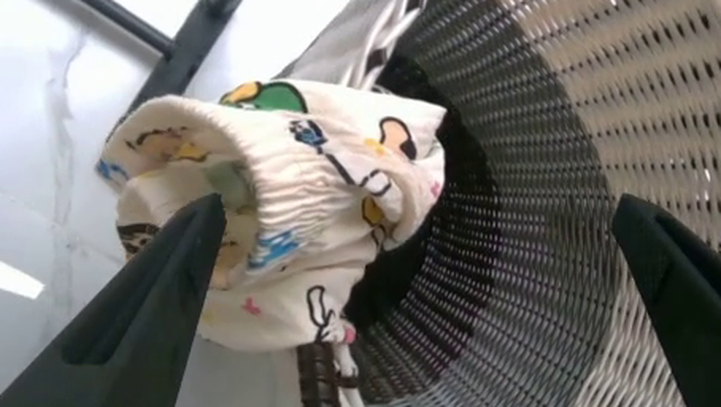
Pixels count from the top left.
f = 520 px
For this image, determine the depth of pixel (604, 304). (in centimetres) Just the number. -> 48.7
Give me the depth of pixel (499, 77). (in centimetres) Just the number. -> 48.5
depth check: pixel (189, 153) beyond pixel (67, 298)? -> Nope
Depth to pixel (396, 199), please. (in centimetres) Just the number. -> 18.5
What is the distance between the camera and pixel (483, 210), in centimetres? Just the number. -> 61.7
Estimate how far from the lens pixel (566, 244) is. (in centimetres) Just the number. -> 52.4
